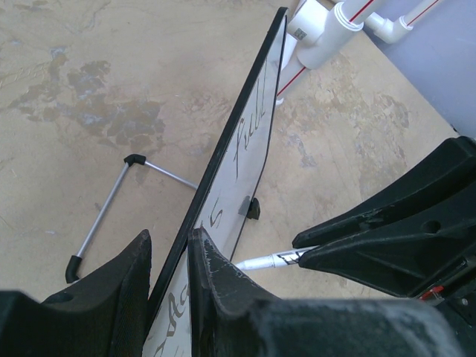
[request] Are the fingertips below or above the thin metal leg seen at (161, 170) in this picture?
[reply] Below
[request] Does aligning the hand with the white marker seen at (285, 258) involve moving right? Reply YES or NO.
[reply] YES
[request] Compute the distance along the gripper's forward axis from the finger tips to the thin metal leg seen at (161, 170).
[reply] About 18.3 centimeters
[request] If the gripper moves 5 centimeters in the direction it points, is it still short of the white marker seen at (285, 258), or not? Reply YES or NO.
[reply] NO
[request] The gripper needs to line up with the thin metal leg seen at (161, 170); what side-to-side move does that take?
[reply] 2.7 centimeters to the left
